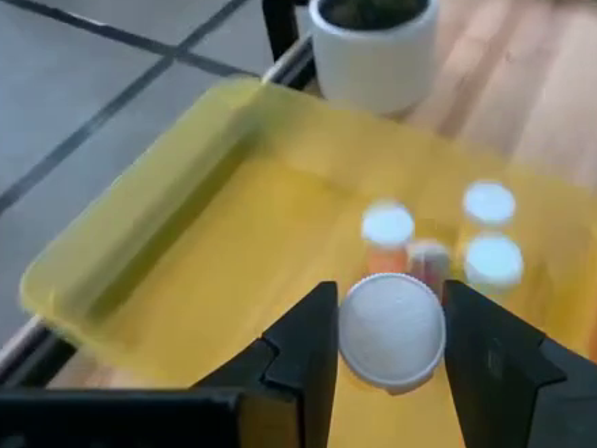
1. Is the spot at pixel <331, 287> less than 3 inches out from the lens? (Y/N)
N
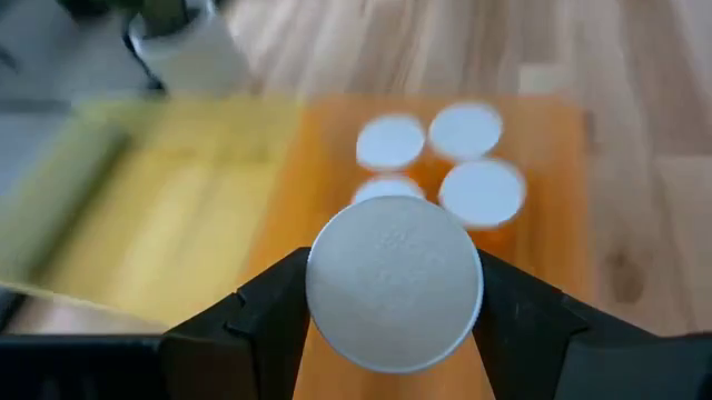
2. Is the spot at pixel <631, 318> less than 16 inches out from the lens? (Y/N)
Y
